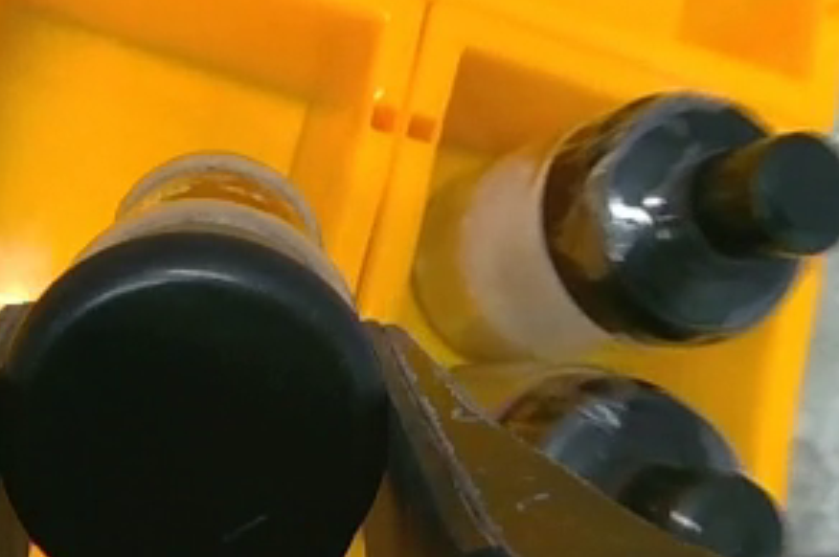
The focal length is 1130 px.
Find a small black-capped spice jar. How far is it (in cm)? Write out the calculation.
Pixel: (656, 228)
Edge pixels: (618, 109), (646, 340)
Apparent size = √((646 − 618)² + (340 − 109)²) = 233 px
Actual size ≈ 5.2 cm
Depth = focal length × actual size ÷ apparent size = 1130 × 5.2 ÷ 233 = 25.2 cm
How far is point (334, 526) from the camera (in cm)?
11.8
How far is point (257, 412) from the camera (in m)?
0.116
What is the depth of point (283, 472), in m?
0.117
